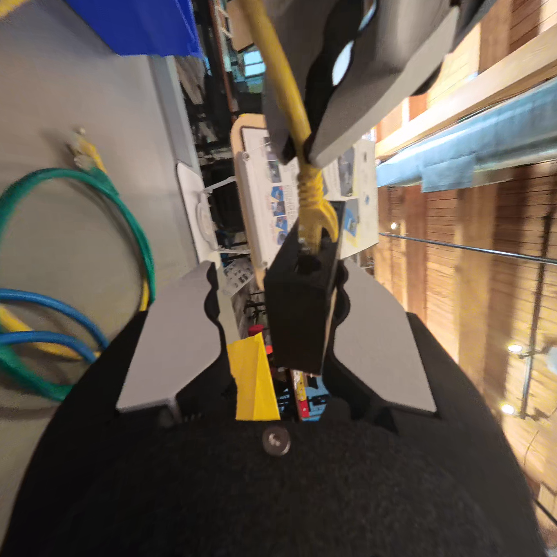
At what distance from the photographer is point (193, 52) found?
0.30 meters

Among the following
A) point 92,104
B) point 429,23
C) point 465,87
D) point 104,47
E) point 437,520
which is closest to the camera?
point 437,520

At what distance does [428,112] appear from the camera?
2.79 meters

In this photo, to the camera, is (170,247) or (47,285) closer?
(47,285)

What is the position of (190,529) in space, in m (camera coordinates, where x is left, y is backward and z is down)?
(0.014, -0.038, 0.041)

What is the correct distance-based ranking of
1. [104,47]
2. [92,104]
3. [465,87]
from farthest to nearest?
[465,87]
[104,47]
[92,104]

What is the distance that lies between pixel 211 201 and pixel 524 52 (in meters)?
2.59

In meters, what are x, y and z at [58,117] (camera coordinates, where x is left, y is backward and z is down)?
(0.179, -0.190, -0.131)

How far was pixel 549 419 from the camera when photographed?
2.58 m

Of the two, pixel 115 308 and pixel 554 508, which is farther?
pixel 554 508

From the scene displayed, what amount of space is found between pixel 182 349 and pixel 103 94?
12.94 inches

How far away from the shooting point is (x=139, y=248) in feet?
0.83

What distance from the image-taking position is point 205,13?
75.47 inches

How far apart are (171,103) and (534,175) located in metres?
3.38

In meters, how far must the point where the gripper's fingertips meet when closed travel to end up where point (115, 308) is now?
0.17

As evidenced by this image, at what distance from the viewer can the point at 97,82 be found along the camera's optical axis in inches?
9.81

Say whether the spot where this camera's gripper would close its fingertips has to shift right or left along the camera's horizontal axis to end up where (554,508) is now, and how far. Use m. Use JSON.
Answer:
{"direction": "right", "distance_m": 2.744}

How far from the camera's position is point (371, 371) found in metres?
0.07

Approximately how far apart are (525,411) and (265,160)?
4.24 metres

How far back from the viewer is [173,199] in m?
0.40

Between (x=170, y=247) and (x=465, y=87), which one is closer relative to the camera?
(x=170, y=247)

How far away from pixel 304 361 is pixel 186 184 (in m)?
0.46

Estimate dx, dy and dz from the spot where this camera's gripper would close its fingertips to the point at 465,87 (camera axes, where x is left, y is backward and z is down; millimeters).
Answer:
(-1810, -2114, -1836)

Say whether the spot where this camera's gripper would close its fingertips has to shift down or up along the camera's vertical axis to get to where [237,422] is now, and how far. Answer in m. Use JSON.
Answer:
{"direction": "down", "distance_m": 0.042}

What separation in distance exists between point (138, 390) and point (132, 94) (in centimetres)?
41.0

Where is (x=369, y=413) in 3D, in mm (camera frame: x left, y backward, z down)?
(-25, -64, 37)

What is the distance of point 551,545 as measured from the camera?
2.48m
